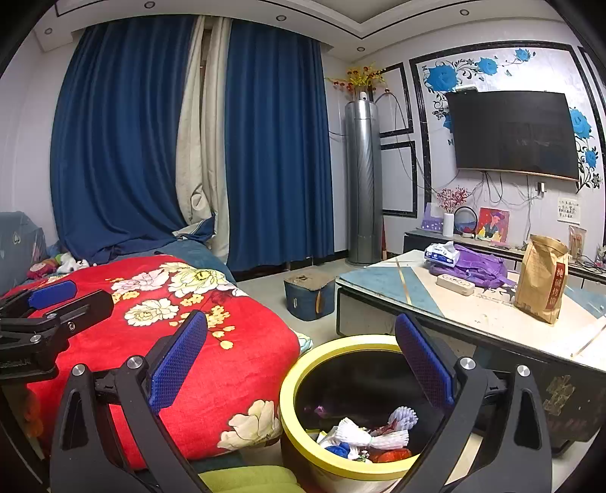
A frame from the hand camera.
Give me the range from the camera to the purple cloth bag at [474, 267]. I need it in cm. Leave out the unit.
78.7
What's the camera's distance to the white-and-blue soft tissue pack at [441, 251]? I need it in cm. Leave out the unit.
89.8
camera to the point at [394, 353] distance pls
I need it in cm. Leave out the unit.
36.3
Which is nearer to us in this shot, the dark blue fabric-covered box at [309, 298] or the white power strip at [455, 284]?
white power strip
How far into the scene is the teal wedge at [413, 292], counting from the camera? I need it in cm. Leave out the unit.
75.3
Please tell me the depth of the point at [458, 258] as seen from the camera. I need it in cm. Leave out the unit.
87.4
